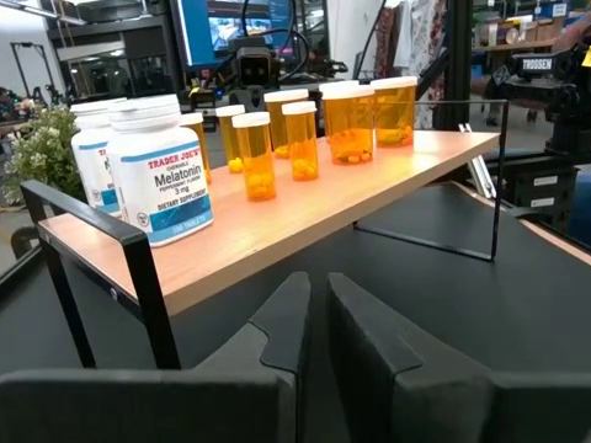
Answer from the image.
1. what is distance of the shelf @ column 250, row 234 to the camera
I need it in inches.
9
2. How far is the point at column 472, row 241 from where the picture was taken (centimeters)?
53
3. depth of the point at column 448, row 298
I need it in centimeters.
42
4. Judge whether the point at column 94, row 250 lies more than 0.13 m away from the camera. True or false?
True.
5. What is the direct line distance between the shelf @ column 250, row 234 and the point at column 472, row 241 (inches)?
15
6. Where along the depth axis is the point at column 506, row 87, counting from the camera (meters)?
0.90
